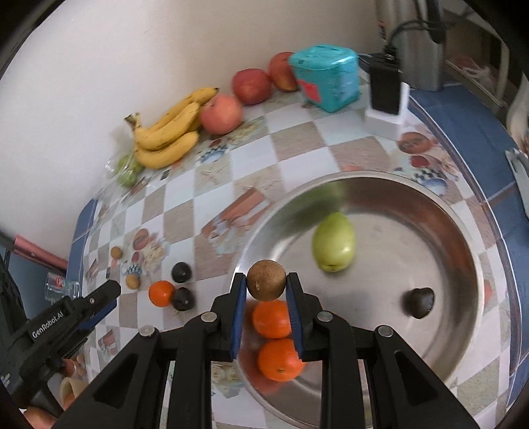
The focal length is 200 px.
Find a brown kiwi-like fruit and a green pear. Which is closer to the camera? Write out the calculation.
Brown kiwi-like fruit: at (266, 279), depth ≈ 11.0 cm
Green pear: at (334, 246), depth ≈ 15.1 cm
Depths: 11.0 < 15.1
Answer: brown kiwi-like fruit
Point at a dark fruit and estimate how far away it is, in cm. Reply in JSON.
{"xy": [419, 302], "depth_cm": 11.7}
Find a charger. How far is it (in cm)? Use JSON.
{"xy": [385, 98], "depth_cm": 16.2}
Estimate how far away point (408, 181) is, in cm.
14.4
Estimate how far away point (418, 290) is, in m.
0.123
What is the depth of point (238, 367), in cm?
14.2
